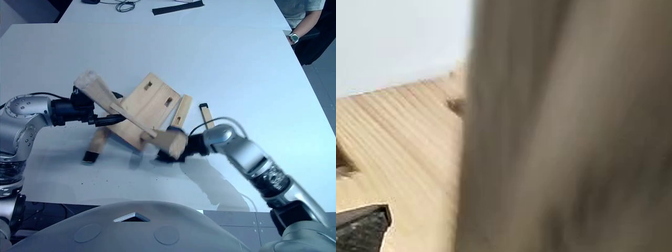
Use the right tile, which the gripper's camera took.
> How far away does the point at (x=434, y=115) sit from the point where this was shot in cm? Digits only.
21.1
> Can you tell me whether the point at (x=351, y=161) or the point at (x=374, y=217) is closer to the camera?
point at (x=374, y=217)
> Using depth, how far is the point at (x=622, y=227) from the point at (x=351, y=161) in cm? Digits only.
13.7
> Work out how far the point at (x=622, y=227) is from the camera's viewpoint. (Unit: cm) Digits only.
7.3
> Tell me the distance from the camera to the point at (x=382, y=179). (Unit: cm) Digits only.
16.7
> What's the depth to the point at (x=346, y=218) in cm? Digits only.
8.1
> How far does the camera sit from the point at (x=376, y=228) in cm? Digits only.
8.9
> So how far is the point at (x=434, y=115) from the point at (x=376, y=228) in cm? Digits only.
12.5
